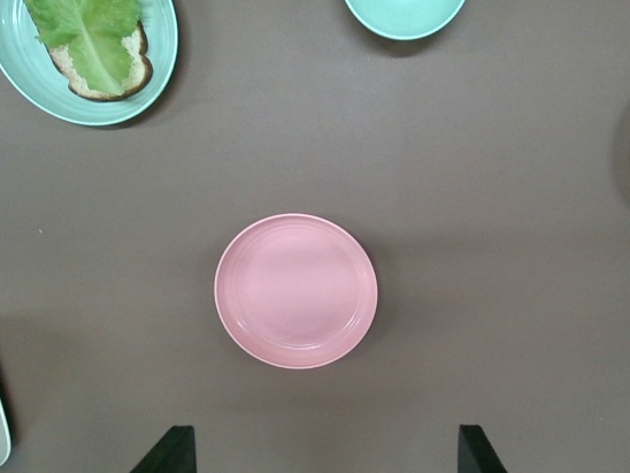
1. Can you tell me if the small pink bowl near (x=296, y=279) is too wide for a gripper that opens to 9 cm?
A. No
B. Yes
B
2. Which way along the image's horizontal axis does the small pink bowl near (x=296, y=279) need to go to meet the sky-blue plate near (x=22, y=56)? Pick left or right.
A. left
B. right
A
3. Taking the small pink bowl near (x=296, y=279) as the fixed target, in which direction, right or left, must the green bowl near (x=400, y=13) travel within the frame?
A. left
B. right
A
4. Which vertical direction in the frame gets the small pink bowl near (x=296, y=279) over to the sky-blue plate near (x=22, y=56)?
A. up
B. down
A
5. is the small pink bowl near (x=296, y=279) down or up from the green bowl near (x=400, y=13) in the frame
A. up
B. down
B
